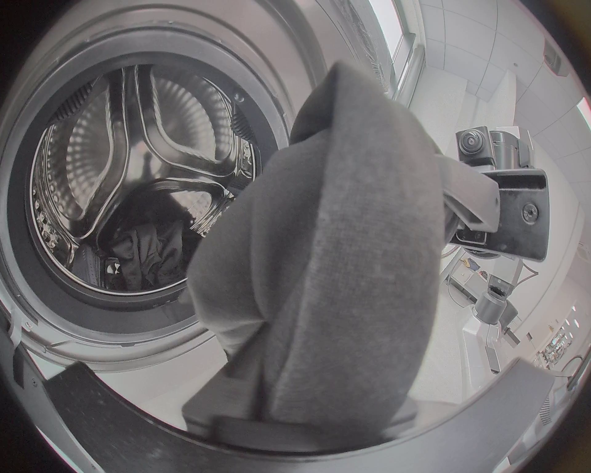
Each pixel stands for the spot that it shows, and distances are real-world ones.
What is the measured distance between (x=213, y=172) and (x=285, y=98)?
1.145 feet

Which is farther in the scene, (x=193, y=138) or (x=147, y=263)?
(x=193, y=138)

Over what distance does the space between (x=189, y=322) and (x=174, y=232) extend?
155 mm

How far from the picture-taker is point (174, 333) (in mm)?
176

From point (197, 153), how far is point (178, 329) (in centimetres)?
37.3

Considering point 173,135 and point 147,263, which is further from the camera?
point 173,135

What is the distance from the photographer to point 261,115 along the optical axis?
11.6 centimetres

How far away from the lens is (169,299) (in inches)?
7.77

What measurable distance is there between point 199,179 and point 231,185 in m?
0.10

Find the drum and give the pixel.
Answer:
(154, 142)

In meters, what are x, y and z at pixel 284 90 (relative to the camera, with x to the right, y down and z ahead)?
(-0.009, -0.133, 0.115)

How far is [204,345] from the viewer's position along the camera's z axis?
0.25 m

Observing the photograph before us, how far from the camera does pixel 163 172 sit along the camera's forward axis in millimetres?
275

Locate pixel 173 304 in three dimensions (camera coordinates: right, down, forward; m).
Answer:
(-0.184, 0.104, 0.196)

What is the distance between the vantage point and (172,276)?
232 mm

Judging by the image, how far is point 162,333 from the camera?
0.16 m

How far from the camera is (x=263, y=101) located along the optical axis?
107mm
